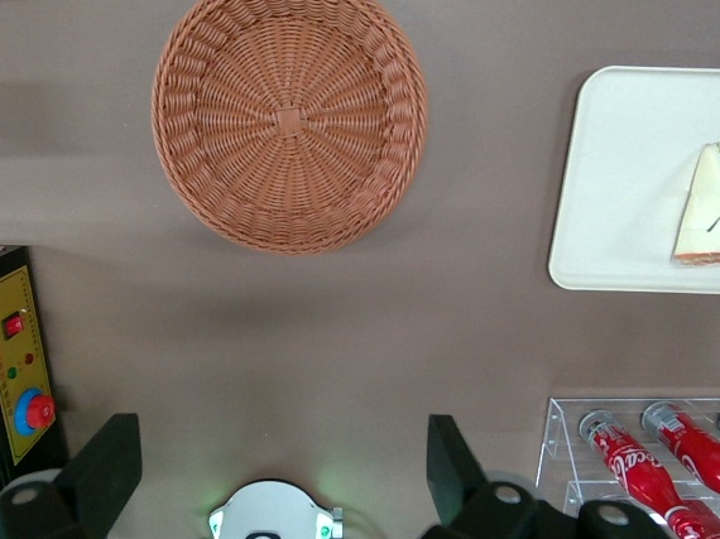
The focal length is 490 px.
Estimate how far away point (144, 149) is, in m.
0.58
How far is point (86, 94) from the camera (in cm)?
56.4
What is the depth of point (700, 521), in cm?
50.8
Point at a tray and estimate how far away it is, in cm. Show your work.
Pixel: (625, 182)
Opposite edges: (636, 291), (641, 67)
Apparent size = √((641 − 636)² + (291 − 67)²) = 224 px
Real size ≈ 27.0 cm
Distance = focal length × real size ÷ apparent size = 490 × 27.0 ÷ 224 = 59.1 cm
